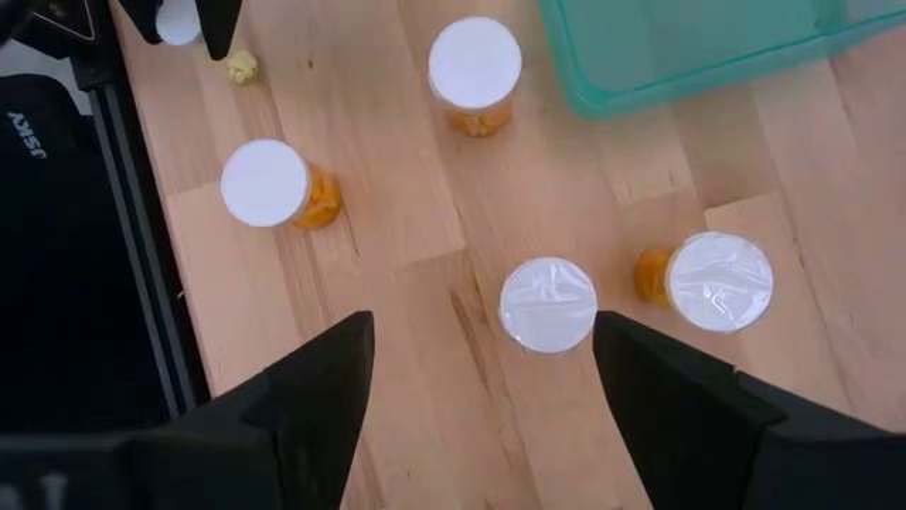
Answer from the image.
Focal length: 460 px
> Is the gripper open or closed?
The gripper is open, with a wide gap between its two black fingers.
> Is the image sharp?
It is slightly soft, but the objects are still easy to make out.
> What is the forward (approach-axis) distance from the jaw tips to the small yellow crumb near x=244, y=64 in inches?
8.7 inches
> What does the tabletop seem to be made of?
It seems to be made of light-coloured wood.
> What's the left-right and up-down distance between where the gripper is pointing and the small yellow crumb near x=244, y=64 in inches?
Left 5.8 inches, up 2.7 inches
